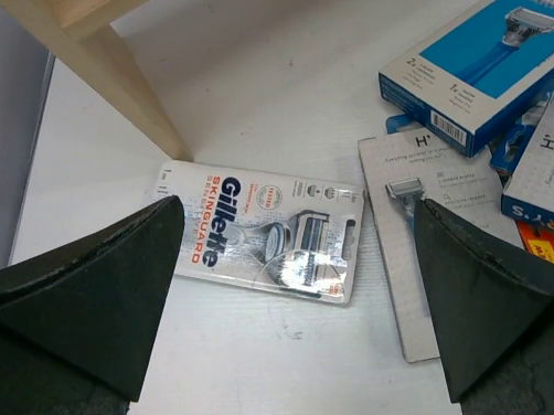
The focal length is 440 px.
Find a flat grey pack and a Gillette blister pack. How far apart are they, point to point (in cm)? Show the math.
Flat grey pack: at (394, 262), depth ≈ 35.2 cm
Gillette blister pack: at (263, 231), depth ≈ 38.9 cm
Difference in the image plane ≈ 11.2 cm
Depth difference = 38.9 - 35.2 = 3.7 cm
Distance = sqrt(difference in the image plane^2 + depth difference^2) = sqrt(11.2^2 + 3.7^2) = 11.8 cm
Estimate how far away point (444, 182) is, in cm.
37.3
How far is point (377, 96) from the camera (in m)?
0.450
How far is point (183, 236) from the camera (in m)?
0.394
